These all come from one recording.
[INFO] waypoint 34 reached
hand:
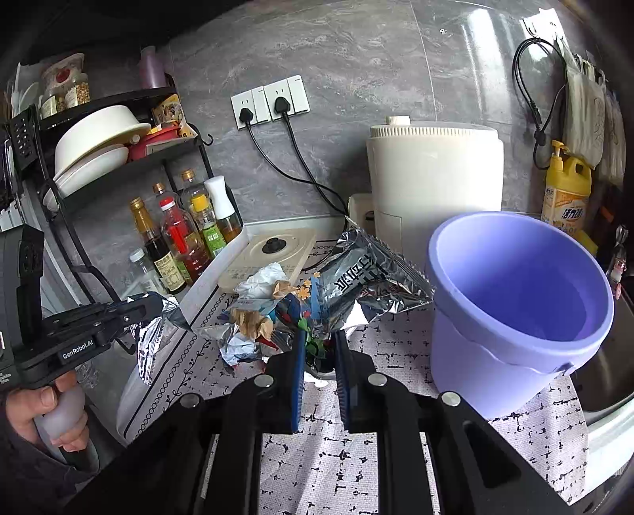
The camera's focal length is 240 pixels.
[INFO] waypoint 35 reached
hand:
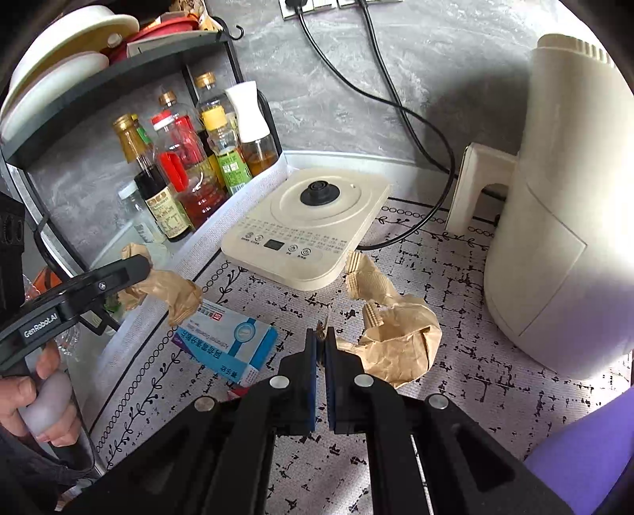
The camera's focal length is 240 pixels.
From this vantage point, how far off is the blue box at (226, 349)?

approx. 20.8 cm

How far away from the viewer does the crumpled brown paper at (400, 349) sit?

approx. 12.6 cm

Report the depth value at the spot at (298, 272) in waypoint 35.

approx. 24.7 cm

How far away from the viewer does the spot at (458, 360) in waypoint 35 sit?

approx. 18.0 cm

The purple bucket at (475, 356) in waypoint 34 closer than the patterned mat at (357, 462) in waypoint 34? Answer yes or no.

yes

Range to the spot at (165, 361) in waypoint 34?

approx. 35.2 cm

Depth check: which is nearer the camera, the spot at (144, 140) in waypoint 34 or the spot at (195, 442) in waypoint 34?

the spot at (195, 442) in waypoint 34

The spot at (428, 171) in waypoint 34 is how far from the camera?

approx. 25.2 cm

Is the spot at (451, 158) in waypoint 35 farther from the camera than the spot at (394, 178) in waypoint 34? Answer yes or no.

no

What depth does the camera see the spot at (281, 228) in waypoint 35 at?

approx. 30.3 cm

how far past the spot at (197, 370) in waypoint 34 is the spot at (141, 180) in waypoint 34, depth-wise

approx. 17.3 cm

